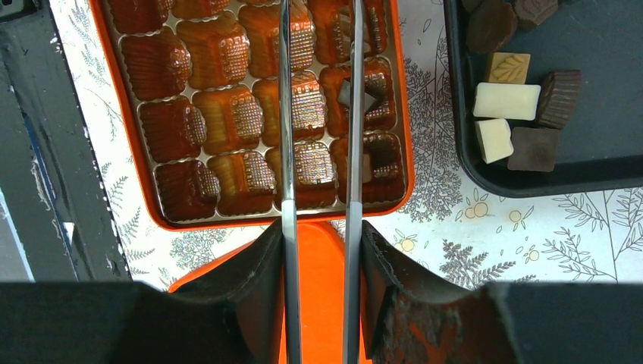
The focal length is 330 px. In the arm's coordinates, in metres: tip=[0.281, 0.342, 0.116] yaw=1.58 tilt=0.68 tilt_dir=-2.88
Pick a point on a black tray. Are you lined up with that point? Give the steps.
Black tray: pixel (588, 39)
Spot straight below the gripper: (344, 191)
Error right in the image ~ 0.146 m
Error up in the image ~ 0.094 m
Image right, in the arm's axes = (cos(yaw), sin(yaw)) = (cos(1.58), sin(1.58)) = (-0.009, 1.000)
Image up, in the arm's axes = (-sin(yaw), cos(yaw)) = (-1.000, -0.009)
Move = error right * image right + error up * image up = 0.146 * (-0.009, 1.000) + 0.094 * (-1.000, -0.009) = (-0.095, 0.145) m
Goal = tip + move = (0.281, 0.342) + (-0.095, 0.145) = (0.186, 0.487) m
Length of the move = sqrt((-0.095)**2 + 0.145**2) = 0.173 m
Lined up (within 0.02 m)? 0.173 >= 0.02, so no
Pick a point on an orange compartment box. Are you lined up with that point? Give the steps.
Orange compartment box: pixel (192, 48)
Spot straight below the gripper: (344, 191)
Error right in the image ~ -0.103 m
Error up in the image ~ 0.093 m
Image right, in the arm's axes = (cos(yaw), sin(yaw)) = (cos(1.58), sin(1.58)) = (-0.009, 1.000)
Image up, in the arm's axes = (-sin(yaw), cos(yaw)) = (-1.000, -0.009)
Move = error right * image right + error up * image up = -0.103 * (-0.009, 1.000) + 0.093 * (-1.000, -0.009) = (-0.092, -0.104) m
Goal = tip + move = (0.281, 0.342) + (-0.092, -0.104) = (0.189, 0.238) m
Length of the move = sqrt((-0.092)**2 + (-0.104)**2) = 0.139 m
Lined up (within 0.02 m)? 0.139 >= 0.02, so no
